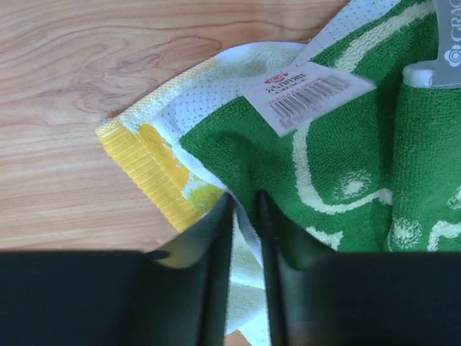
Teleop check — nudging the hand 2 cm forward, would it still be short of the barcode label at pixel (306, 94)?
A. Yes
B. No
B
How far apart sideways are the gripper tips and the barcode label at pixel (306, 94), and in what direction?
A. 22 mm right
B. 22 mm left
A
